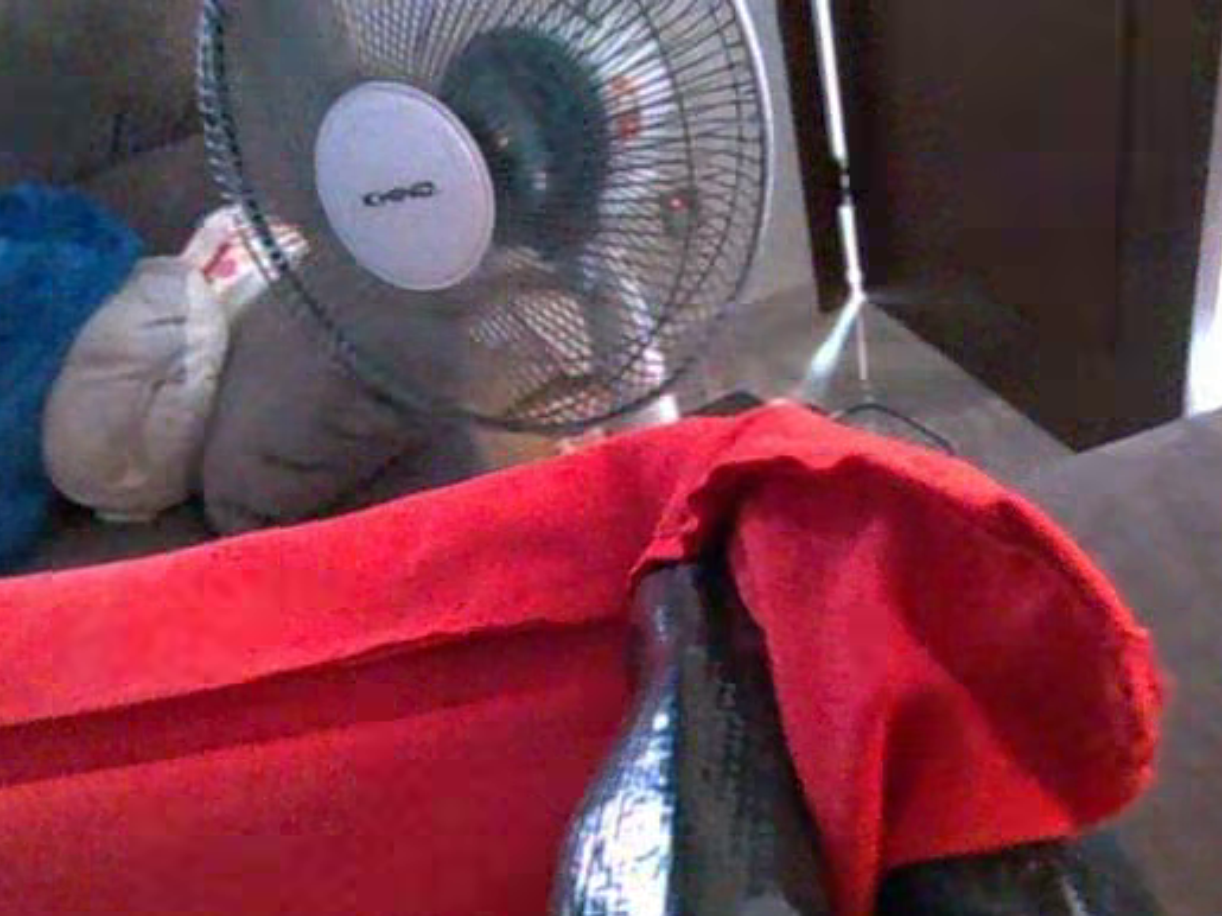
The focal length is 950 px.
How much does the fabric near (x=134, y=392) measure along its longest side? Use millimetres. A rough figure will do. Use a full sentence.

Taking its longest dimension, the fabric near (x=134, y=392) measures about 270mm.

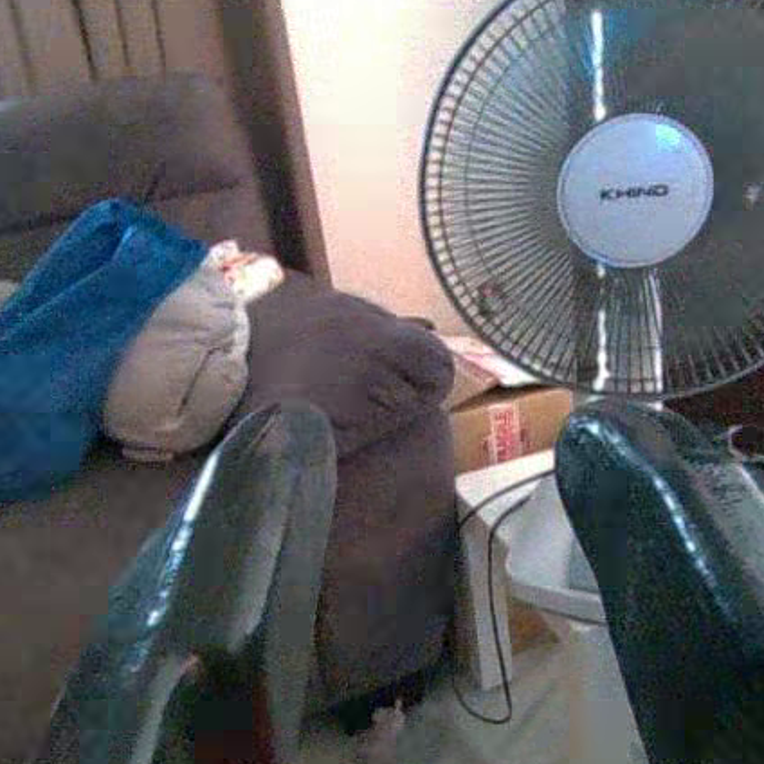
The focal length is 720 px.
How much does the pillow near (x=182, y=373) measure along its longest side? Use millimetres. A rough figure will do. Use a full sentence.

Taking its longest dimension, the pillow near (x=182, y=373) measures about 241mm.

